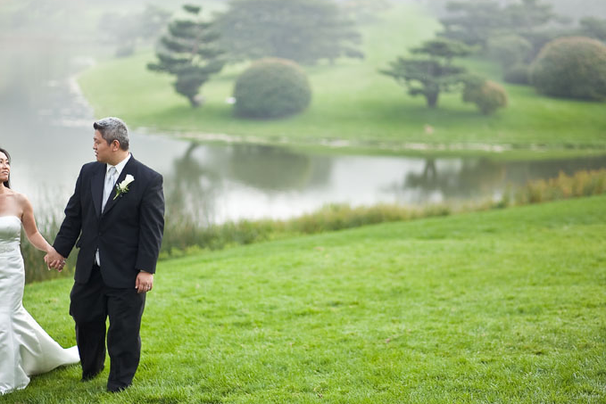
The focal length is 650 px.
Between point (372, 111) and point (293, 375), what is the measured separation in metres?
32.5

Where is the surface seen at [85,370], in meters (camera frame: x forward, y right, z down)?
(4.96, -1.69, 1.31)

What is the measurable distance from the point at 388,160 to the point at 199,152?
26.6 ft

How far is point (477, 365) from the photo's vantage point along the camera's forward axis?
518 centimetres

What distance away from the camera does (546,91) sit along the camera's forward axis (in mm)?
39947

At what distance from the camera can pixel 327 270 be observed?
30.0 ft

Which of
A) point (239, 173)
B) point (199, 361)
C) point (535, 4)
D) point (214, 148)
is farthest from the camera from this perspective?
point (535, 4)

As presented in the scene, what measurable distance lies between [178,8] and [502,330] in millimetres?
73377

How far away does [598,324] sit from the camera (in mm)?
6076

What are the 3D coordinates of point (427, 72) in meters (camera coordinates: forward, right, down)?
(35.62, 6.75, -7.07)

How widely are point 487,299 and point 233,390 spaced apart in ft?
11.8

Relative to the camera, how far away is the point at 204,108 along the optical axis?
3646 centimetres

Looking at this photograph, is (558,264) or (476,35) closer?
(558,264)

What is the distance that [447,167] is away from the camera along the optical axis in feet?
86.7

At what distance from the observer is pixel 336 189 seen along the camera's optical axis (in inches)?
861

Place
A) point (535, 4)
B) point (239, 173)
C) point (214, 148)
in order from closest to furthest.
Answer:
point (239, 173) → point (214, 148) → point (535, 4)

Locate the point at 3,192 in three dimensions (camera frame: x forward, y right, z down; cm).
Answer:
(475, -226, -7)

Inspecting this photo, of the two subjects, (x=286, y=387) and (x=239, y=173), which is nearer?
(x=286, y=387)

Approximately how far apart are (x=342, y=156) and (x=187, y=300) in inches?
844

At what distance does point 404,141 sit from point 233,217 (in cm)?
1719

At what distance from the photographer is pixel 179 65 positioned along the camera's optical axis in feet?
117

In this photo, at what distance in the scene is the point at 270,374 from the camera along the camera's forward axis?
16.8ft

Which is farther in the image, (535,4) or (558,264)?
(535,4)
